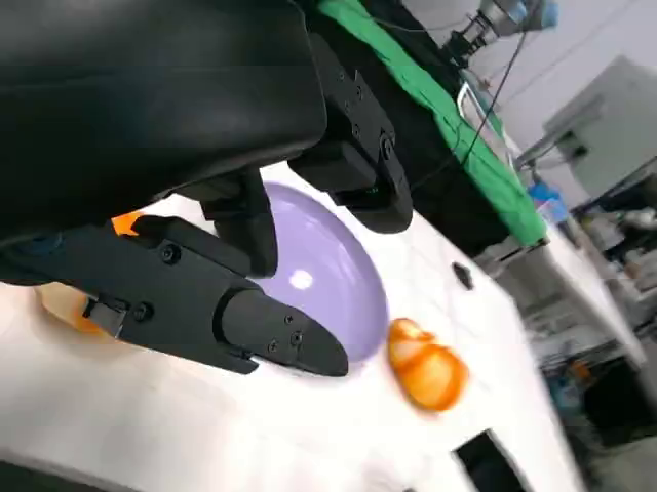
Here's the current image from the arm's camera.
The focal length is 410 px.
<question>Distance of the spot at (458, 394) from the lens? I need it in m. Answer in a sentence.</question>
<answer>The camera sees the spot at (458, 394) at a depth of 0.41 metres.</answer>
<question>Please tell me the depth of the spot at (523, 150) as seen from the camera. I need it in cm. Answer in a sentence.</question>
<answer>The depth of the spot at (523, 150) is 207 centimetres.</answer>
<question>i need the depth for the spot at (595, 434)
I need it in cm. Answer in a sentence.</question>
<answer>From where the picture was taken, the spot at (595, 434) is about 235 centimetres away.</answer>
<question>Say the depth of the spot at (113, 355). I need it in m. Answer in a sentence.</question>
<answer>Measured from the camera, the spot at (113, 355) is 0.24 metres away.</answer>
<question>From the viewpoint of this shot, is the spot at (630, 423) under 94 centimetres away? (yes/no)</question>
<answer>no</answer>
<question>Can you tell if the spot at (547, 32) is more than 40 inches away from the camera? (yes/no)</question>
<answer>yes</answer>
